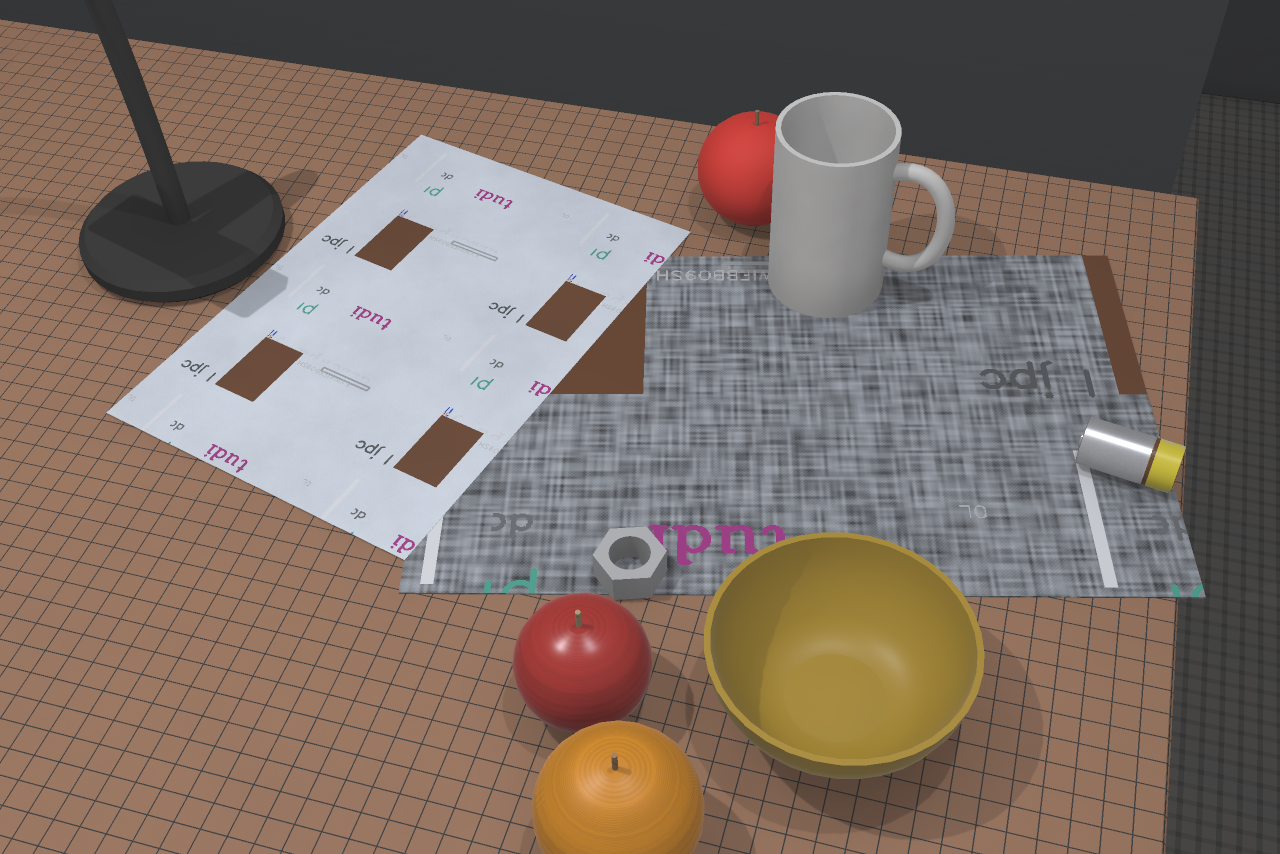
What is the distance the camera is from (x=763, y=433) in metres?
0.805

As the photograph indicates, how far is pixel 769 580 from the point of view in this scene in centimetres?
69.9

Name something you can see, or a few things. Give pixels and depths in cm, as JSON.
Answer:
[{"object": "mug", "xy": [842, 204], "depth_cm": 80.4}, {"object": "nut", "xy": [630, 547], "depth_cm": 74.4}]

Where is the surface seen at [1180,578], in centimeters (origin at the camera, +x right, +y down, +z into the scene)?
(26.9, 7.5, 73.2)

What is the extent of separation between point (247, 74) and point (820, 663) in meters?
0.628

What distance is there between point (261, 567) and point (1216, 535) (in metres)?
1.497

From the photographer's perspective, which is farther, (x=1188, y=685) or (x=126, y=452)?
(x=1188, y=685)

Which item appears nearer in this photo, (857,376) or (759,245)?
(857,376)

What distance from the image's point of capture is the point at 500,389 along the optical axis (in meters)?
0.833

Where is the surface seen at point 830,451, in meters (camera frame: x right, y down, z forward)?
(0.103, 0.013, 0.795)

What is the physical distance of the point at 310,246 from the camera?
92.2cm

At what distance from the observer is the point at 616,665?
25.48 inches

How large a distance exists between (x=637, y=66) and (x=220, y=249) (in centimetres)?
47.1

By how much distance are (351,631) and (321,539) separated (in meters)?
0.063

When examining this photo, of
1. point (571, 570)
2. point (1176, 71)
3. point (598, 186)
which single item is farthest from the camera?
point (1176, 71)

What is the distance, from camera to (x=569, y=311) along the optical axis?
0.875m

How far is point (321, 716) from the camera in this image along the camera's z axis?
69.2 centimetres

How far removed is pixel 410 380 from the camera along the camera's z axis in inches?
33.06
